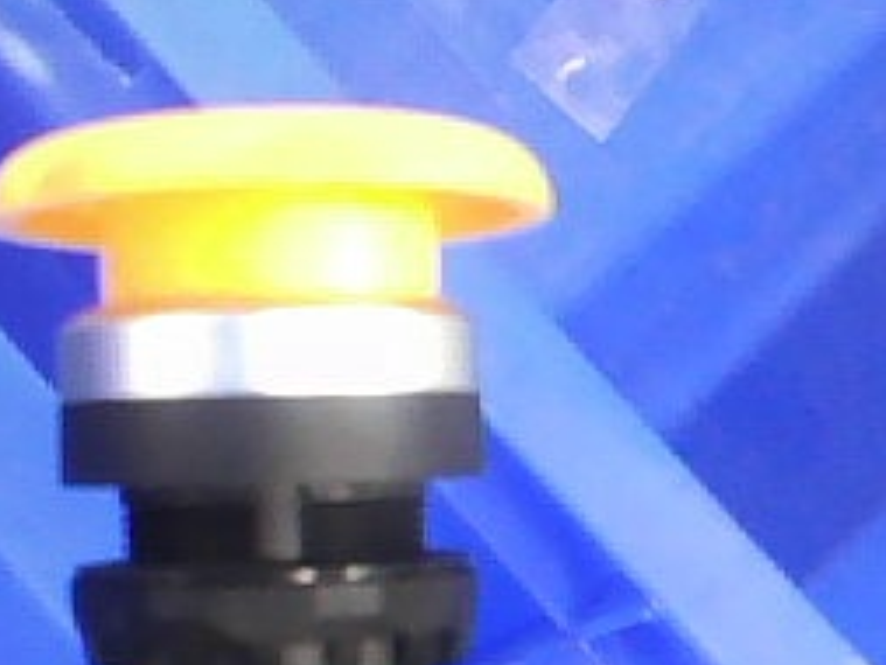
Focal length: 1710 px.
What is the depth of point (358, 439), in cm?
10.4
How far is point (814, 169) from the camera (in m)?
0.416
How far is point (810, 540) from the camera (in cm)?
38.7
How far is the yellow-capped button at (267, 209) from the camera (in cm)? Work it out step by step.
True size ≈ 1.2 cm
Endpoints: (264, 105), (271, 301)
Size in the image = √((271 - 264)² + (301 - 105)²) = 196 px
Distance = focal length · true size / size in the image = 1710 · 1.2 / 196 = 10.5 cm
